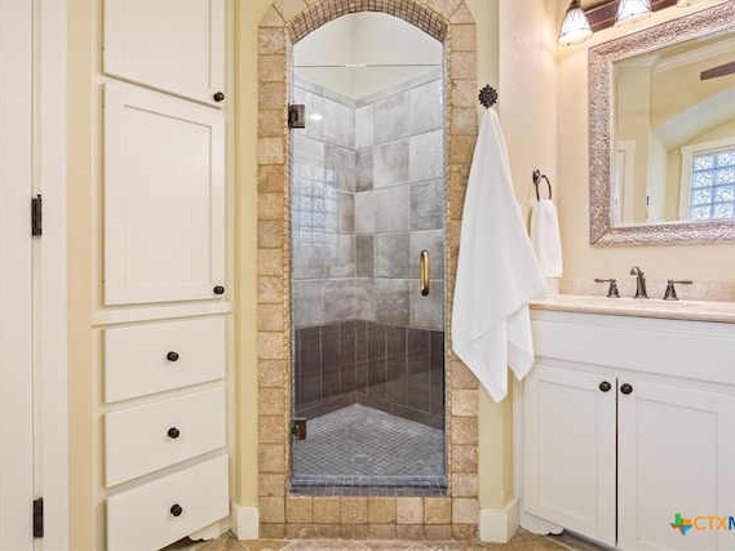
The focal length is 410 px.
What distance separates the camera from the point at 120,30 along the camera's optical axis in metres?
1.32

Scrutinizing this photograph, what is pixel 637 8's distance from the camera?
70.4 inches

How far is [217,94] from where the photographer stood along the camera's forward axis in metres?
1.54

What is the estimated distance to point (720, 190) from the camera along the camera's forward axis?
5.48 feet

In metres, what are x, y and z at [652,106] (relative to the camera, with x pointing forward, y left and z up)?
(1.85, -1.28, 0.76)

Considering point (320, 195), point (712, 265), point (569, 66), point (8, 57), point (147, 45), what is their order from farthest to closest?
point (320, 195)
point (569, 66)
point (712, 265)
point (147, 45)
point (8, 57)

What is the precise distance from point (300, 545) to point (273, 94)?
5.70ft

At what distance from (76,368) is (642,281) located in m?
2.16

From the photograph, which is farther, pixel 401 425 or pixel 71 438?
pixel 401 425

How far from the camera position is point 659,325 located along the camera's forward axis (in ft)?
4.35

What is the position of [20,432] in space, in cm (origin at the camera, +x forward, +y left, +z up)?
(114, 97, -44)

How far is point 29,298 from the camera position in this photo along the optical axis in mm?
1149

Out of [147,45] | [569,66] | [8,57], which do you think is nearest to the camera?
[8,57]

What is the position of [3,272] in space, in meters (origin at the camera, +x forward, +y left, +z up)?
(1.10, 0.98, 0.01)

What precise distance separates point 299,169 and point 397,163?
607mm

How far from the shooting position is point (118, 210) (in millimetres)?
1319

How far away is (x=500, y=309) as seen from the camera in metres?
1.48

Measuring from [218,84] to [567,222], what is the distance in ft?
5.56

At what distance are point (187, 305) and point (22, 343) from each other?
0.47 metres

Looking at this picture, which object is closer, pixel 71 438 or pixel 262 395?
pixel 71 438

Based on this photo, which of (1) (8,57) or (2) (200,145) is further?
(2) (200,145)

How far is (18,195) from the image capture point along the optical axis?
1.13 meters

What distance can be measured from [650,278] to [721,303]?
0.30 m
